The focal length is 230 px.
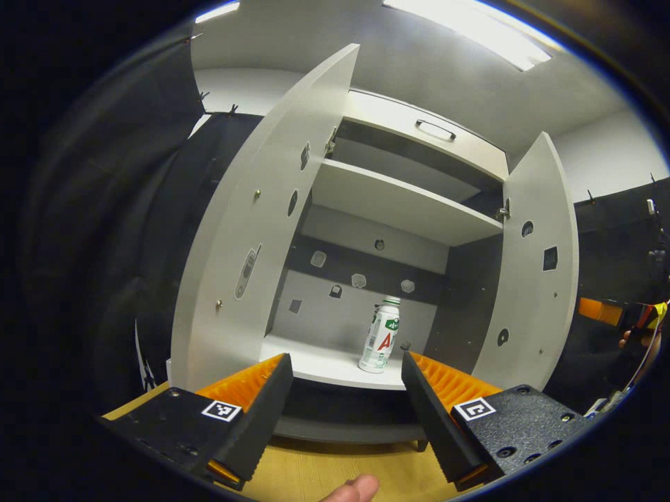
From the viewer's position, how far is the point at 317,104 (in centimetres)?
22.4

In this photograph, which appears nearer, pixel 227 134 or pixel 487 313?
pixel 487 313

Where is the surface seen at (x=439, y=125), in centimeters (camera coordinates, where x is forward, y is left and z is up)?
(48.9, -28.8, 40.8)

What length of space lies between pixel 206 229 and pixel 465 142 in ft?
2.161

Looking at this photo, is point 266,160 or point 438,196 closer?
point 266,160

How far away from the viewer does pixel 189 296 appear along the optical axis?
11.4cm

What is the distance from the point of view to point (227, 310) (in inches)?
6.66

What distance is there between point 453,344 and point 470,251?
1.041ft

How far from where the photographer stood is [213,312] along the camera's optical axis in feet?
0.462

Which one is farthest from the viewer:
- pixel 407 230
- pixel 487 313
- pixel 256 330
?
pixel 407 230

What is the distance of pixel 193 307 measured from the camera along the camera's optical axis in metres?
0.113

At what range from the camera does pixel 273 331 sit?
2.003 ft

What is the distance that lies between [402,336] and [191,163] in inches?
45.74

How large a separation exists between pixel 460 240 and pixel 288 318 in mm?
592

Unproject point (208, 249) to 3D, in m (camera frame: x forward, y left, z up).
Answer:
(0.121, 0.078, 0.001)

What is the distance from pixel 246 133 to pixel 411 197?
86.7 centimetres

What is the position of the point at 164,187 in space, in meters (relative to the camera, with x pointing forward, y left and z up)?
(0.716, 0.741, 0.311)

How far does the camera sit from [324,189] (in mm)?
570

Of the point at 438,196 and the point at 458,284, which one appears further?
the point at 458,284

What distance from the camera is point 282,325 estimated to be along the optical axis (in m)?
0.620

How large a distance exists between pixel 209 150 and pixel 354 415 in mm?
1264

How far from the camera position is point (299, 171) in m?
0.284

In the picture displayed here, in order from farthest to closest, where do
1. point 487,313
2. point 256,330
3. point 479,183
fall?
point 479,183
point 487,313
point 256,330
